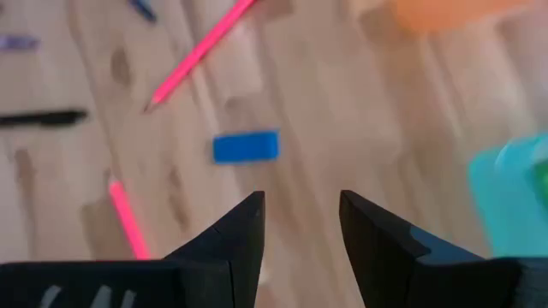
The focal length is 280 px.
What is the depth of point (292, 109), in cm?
21.6
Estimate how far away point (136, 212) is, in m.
0.22
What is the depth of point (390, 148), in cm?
20.8
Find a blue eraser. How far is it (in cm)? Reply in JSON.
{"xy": [246, 146], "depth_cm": 21.6}
